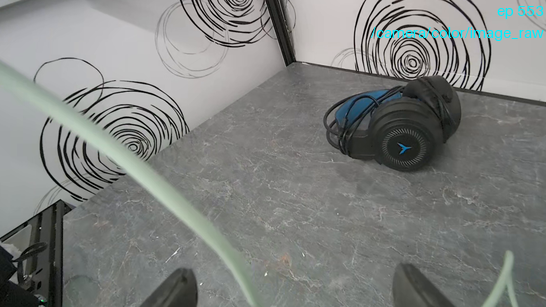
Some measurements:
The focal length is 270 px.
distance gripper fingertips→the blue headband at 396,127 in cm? approximately 30.1 cm
